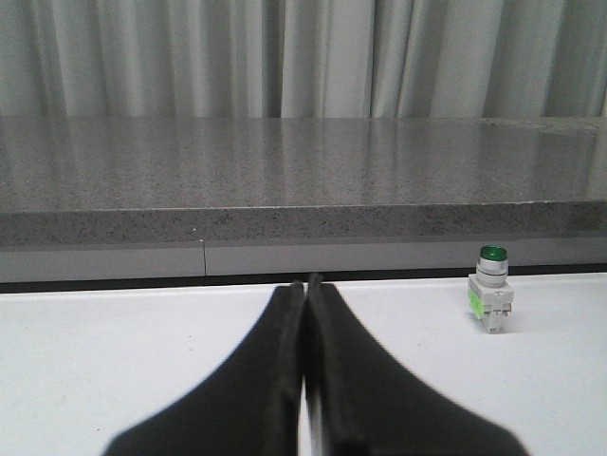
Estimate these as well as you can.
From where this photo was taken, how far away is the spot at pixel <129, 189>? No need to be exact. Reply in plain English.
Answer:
0.56 m.
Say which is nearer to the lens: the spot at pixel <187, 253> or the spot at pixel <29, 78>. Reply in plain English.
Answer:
The nearer one is the spot at pixel <187, 253>.
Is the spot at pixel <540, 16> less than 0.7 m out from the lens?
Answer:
no
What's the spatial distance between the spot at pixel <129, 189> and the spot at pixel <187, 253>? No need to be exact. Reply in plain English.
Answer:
Roughly 0.11 m.
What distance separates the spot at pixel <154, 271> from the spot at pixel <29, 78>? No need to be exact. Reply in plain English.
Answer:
It's about 0.80 m.
